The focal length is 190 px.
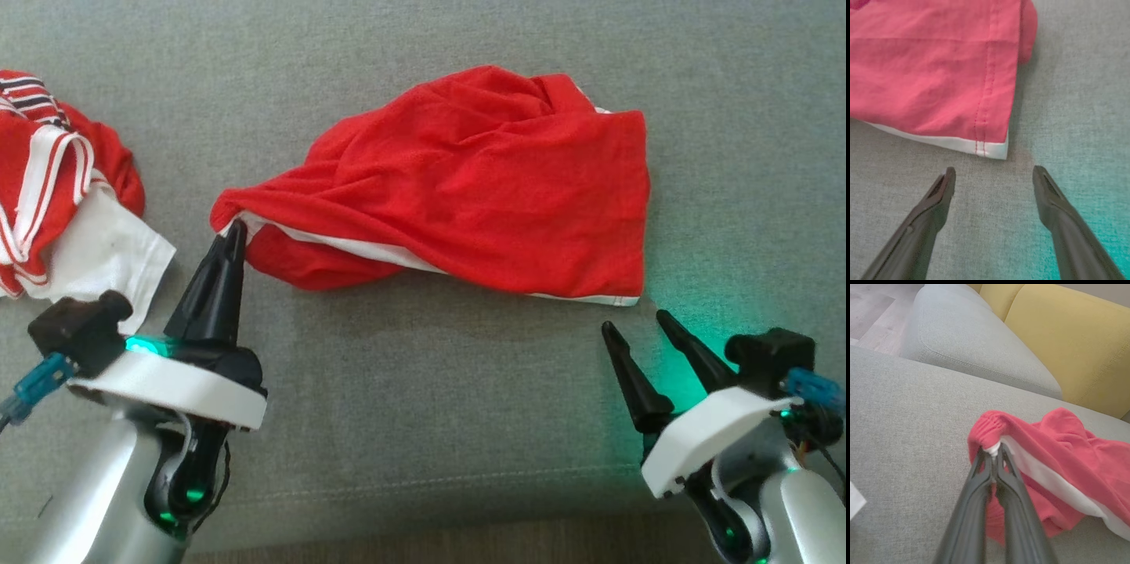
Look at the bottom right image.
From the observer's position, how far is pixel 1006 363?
62.5 centimetres

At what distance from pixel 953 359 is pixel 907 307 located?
1.837 m

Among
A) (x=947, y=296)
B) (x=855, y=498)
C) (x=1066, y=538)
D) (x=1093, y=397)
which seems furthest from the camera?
(x=947, y=296)

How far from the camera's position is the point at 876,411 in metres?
0.206

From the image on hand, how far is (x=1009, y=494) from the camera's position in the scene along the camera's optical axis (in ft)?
0.238

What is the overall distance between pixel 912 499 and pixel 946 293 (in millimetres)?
1286

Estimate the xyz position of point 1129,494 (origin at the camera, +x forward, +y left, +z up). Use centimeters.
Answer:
(20.5, -15.7, -8.0)

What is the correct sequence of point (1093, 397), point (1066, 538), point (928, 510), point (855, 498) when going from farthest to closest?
point (1093, 397) > point (1066, 538) > point (928, 510) > point (855, 498)

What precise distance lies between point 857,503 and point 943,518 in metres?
0.065

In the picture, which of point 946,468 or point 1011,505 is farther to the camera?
point 946,468

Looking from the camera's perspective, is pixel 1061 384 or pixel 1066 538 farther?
pixel 1061 384

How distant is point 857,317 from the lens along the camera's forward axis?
1.289m

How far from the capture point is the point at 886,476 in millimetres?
157

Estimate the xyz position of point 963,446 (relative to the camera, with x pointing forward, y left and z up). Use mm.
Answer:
(215, 30, -26)

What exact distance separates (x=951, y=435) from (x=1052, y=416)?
118 mm

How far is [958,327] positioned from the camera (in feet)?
2.215

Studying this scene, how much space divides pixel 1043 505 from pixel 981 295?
270.1 centimetres

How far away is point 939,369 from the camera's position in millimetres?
349

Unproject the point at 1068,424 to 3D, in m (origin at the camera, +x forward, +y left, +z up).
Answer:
(0.217, -0.090, -0.001)

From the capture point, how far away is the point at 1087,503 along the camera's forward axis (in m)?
0.140

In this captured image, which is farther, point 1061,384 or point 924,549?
point 1061,384

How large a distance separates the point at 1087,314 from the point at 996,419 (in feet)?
2.955

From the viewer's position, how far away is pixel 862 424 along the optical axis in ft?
0.610
